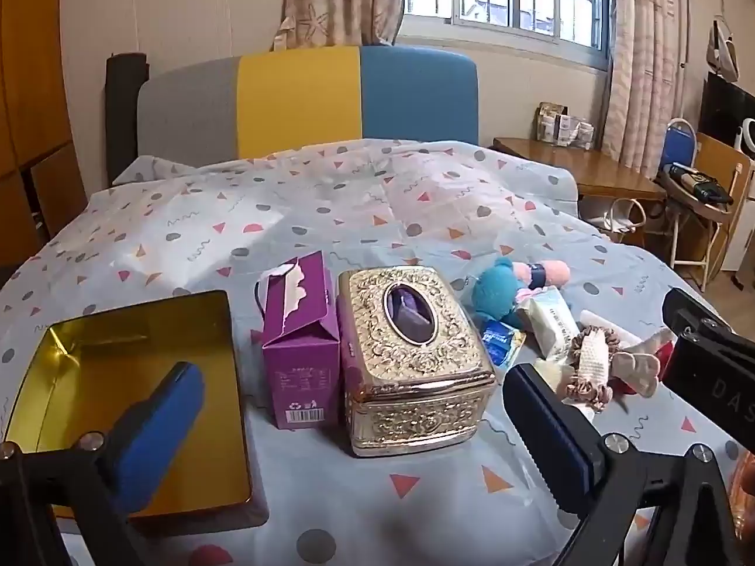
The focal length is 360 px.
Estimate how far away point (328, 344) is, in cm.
26.8
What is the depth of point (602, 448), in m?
0.060
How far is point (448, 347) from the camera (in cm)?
28.3
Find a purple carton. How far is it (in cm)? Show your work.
Pixel: (302, 328)
Edge pixels: (262, 345), (338, 336)
Apparent span = sqrt((338 - 262)^2 + (345 - 336)^2) = 77 px
True span: about 5.9 cm
Distance from the camera = focal length * true span / apparent span = 360 * 5.9 / 77 = 27.6 cm
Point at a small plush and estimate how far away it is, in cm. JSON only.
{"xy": [496, 289], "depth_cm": 43.3}
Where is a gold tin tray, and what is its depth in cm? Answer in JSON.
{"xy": [93, 365], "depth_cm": 36.8}
